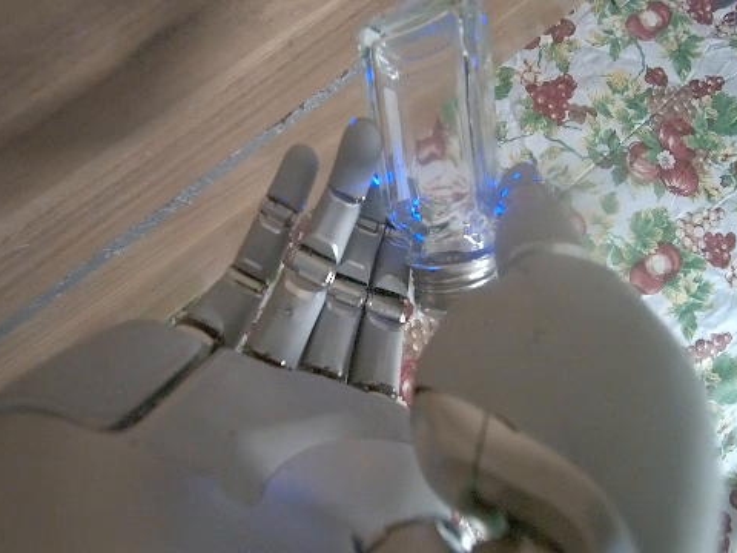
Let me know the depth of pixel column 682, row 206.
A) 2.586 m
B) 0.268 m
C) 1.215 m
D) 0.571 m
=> D
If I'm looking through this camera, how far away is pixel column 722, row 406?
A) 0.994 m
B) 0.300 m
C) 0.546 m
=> C
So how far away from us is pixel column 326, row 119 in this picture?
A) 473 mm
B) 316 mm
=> B
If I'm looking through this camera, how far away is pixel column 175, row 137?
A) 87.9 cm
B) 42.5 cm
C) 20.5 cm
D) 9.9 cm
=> C
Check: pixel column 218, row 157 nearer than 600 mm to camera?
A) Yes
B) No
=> A
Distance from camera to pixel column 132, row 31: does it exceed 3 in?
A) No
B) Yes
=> B
